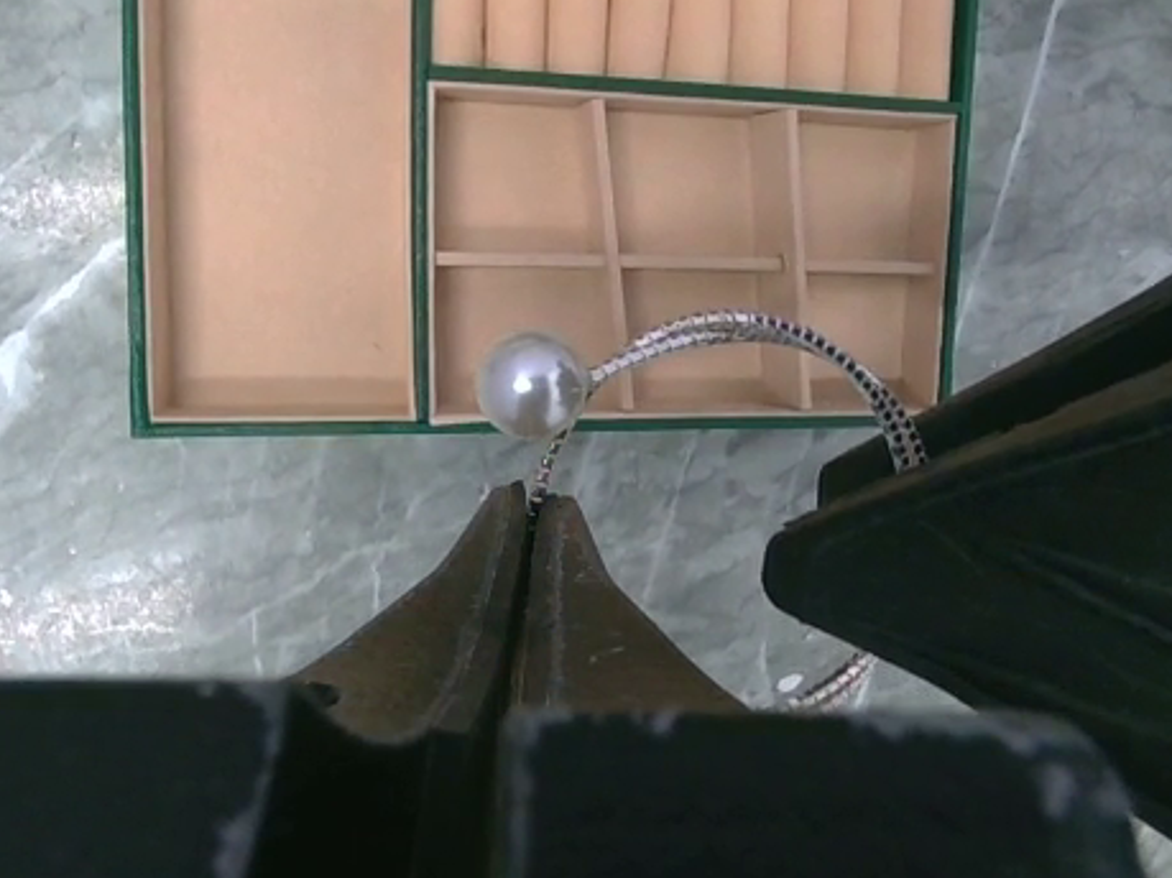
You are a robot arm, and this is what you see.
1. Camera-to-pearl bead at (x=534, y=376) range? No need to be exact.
130 millimetres
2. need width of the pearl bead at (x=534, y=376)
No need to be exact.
15 millimetres
